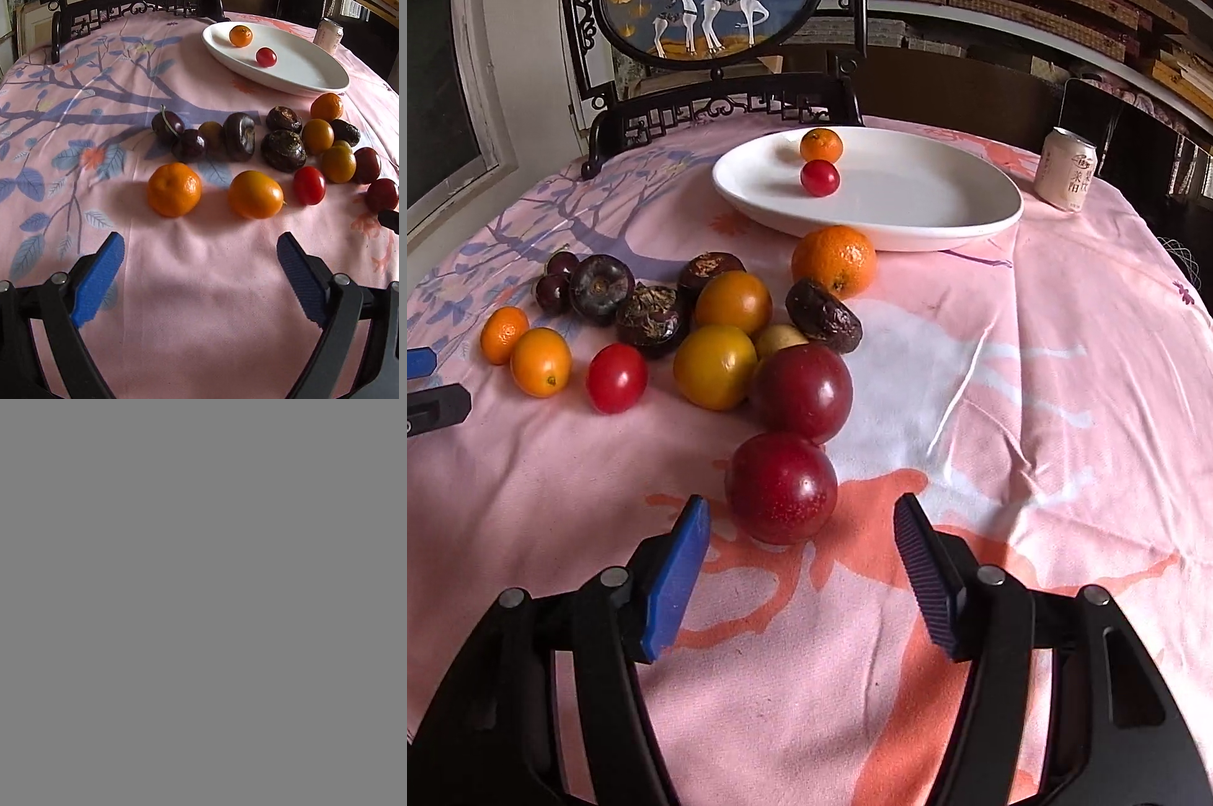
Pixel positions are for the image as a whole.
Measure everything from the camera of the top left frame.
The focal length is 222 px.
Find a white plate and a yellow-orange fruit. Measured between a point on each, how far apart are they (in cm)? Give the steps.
White plate: pixel (307, 68), depth ~ 33.0 cm
Yellow-orange fruit: pixel (255, 193), depth ~ 14.3 cm
Gap across the image ~ 25.5 cm
Depth gap = 33.0 - 14.3 = 18.7 cm
Straight-line distance = sqrt(gap across the image**2 + depth gap**2) = sqrt(25.5**2 + 18.7**2) = 31.6 cm
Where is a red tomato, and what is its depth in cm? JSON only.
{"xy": [266, 56], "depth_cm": 27.9}
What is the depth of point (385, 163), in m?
0.219
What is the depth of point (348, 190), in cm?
18.8
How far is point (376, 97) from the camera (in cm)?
32.4
